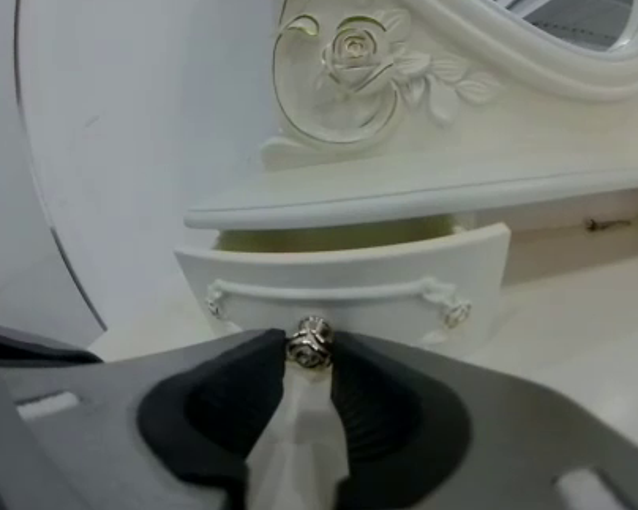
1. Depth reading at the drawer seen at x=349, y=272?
About 10.6 cm.
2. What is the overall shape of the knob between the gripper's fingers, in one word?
Round
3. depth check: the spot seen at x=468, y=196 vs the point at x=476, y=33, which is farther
The point at x=476, y=33.
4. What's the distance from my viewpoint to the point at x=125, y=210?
About 37.5 cm.
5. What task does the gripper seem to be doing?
It seems to be opening or closing a small white drawer by its knob.
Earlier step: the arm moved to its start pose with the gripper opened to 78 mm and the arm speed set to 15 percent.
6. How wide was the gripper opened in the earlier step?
The gripper was opened to 78 mm.
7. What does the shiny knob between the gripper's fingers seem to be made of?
The knob seems to be made of silver-coloured metal.
